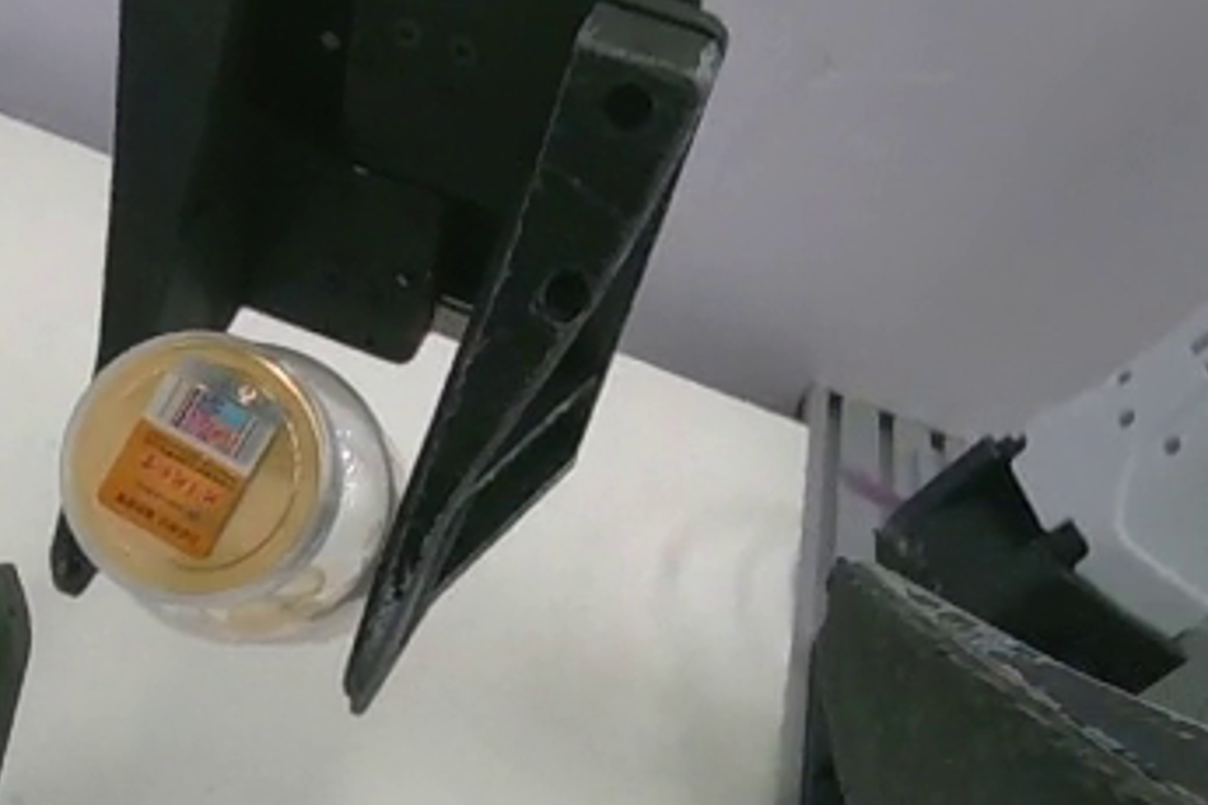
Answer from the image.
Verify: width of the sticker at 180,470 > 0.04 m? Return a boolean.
false

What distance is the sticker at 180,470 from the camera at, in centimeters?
about 19.6 cm

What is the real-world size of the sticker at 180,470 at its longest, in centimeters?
about 2.5 cm

